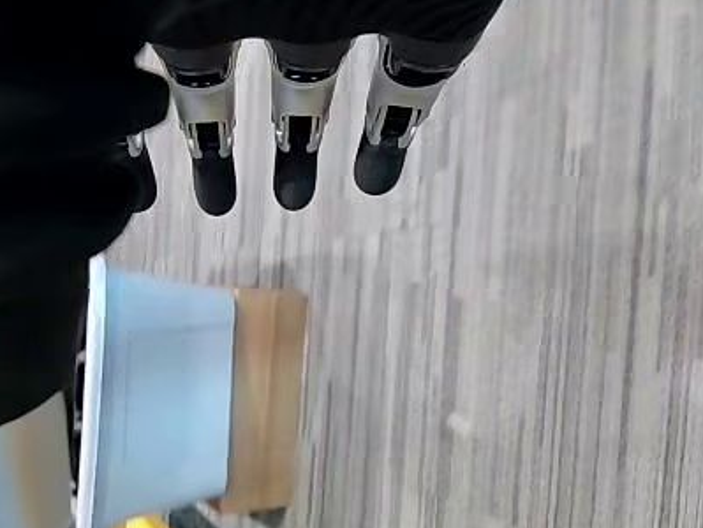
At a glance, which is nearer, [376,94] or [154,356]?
[376,94]

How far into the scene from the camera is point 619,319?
617 millimetres

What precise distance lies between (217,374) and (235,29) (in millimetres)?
860

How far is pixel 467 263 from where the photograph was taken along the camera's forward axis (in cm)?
75.6

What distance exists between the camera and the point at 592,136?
2.126ft

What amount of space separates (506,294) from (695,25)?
0.318 m

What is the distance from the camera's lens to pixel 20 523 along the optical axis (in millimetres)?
68

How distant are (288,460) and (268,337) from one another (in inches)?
9.15

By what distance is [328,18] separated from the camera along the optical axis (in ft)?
0.279

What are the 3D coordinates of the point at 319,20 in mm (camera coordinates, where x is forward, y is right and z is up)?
(85, -5, 36)

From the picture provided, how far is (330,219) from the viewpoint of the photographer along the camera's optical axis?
965 millimetres

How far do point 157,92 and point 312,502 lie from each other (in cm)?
98.8

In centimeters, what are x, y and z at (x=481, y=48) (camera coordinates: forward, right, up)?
(75.9, 16.2, 27.5)

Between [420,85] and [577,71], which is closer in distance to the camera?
[420,85]

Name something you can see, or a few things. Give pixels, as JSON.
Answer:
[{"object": "box", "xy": [162, 410]}]

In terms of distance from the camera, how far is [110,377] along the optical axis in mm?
767

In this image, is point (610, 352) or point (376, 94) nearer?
point (376, 94)

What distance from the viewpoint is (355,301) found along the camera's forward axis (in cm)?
90.5
